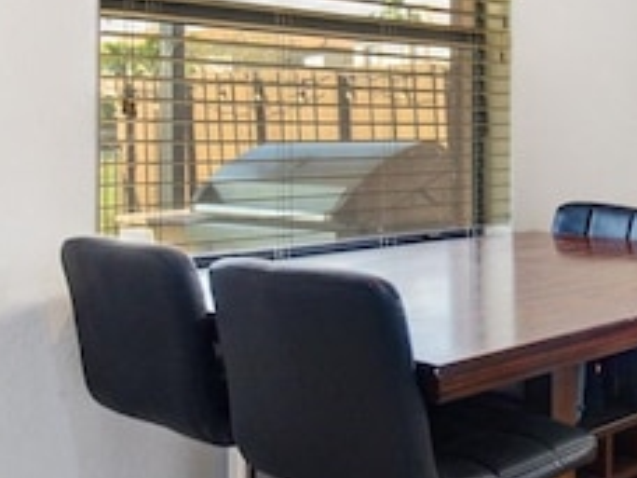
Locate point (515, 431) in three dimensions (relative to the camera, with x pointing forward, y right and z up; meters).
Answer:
(1.62, 0.33, -0.32)

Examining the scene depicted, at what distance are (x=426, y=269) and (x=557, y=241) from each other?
645 millimetres

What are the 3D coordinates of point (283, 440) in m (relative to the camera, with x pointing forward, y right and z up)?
(1.53, -0.04, -0.30)

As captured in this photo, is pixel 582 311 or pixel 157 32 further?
pixel 157 32

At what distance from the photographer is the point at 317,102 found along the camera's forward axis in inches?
104

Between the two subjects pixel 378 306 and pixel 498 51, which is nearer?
pixel 378 306

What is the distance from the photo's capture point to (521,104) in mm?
3108

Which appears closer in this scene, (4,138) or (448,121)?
(4,138)

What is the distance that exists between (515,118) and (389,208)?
22.7 inches

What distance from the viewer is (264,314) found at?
1482mm

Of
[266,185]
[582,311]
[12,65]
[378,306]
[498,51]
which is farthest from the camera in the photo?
[498,51]

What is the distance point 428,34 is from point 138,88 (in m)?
0.96

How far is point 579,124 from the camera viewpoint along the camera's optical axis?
10.8 ft

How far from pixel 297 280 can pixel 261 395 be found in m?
0.23

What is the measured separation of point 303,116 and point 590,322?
1.26m

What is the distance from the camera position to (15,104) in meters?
2.14

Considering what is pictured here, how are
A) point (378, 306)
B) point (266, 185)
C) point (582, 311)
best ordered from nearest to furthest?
point (378, 306) < point (582, 311) < point (266, 185)

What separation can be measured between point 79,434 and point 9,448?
15 centimetres

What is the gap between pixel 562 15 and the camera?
126 inches

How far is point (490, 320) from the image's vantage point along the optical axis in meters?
1.61

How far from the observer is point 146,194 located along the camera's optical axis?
2.37m

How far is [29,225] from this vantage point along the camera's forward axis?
7.13 ft

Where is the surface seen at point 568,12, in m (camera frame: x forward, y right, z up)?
(3.21, 0.85, 0.77)
